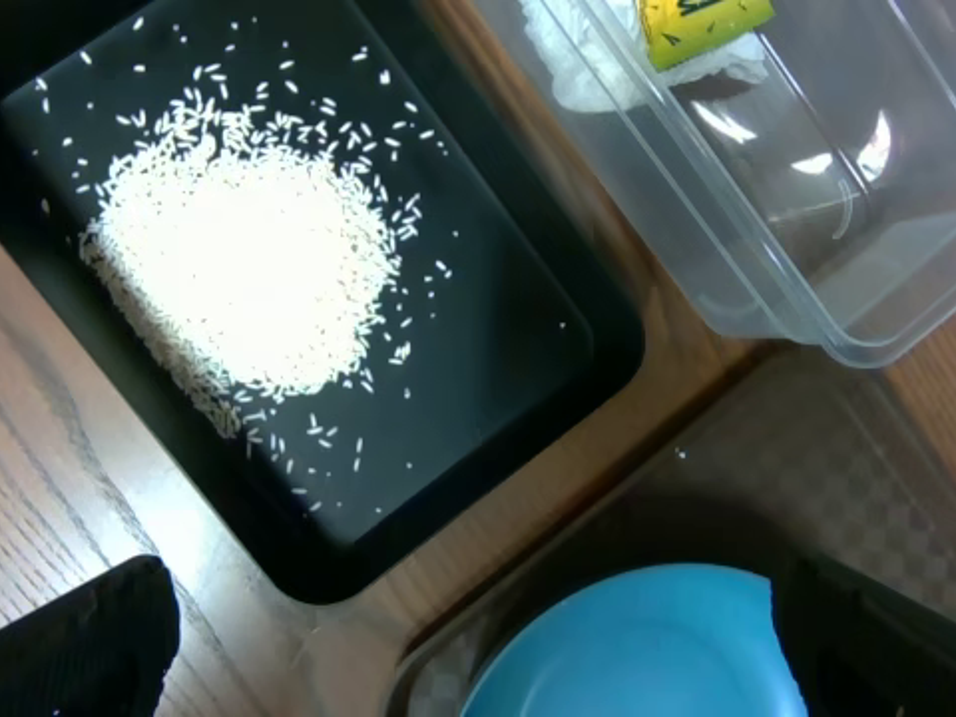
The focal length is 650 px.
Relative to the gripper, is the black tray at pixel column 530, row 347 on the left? No
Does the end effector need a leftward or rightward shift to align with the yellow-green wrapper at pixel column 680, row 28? right
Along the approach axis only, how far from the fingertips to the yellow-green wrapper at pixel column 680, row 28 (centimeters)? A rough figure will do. 24
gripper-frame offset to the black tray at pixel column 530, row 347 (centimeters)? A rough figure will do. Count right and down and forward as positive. (3, 6, 21)
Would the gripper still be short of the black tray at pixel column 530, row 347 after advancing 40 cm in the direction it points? No
